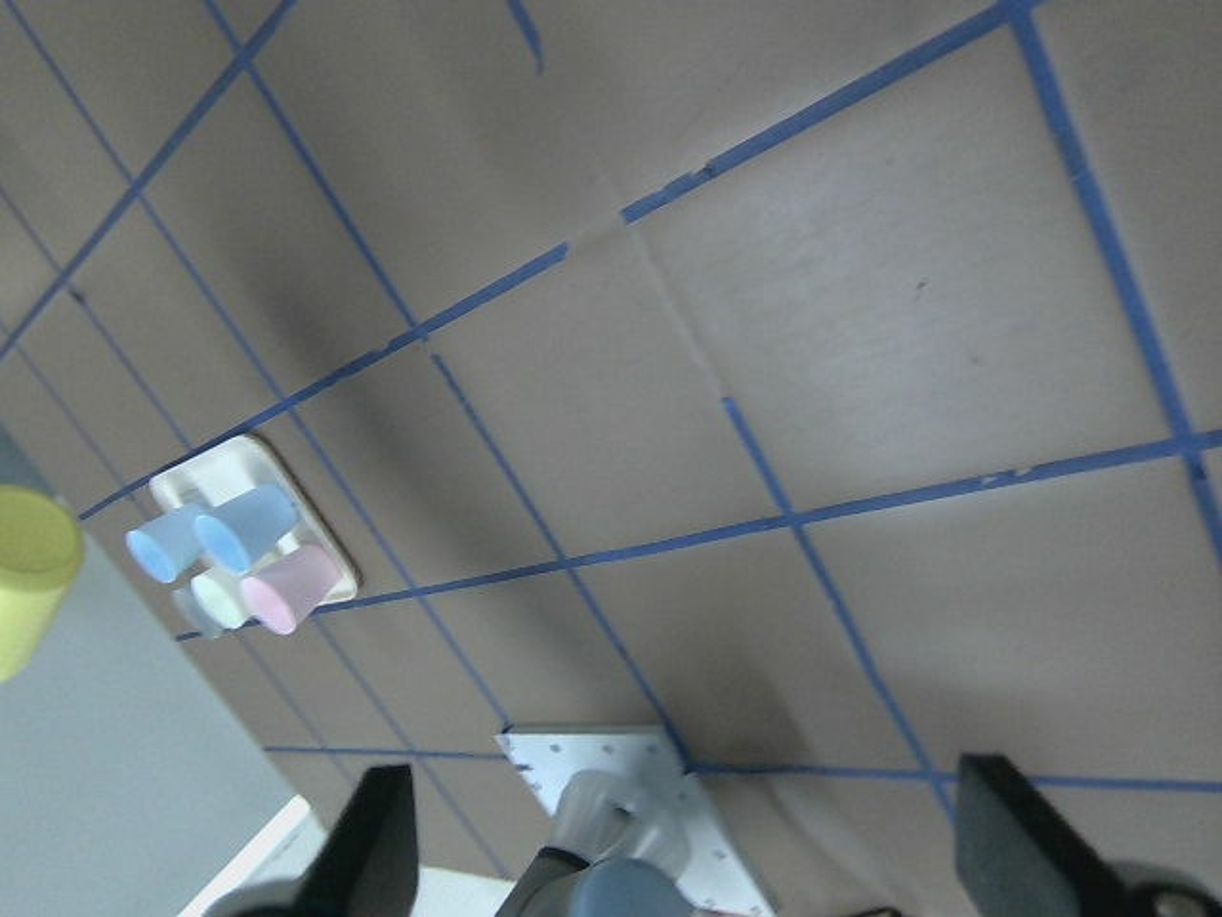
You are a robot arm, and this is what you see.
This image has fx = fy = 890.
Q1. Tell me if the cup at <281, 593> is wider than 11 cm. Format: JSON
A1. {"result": false}

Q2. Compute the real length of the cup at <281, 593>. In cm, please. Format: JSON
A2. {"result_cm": 9.9}

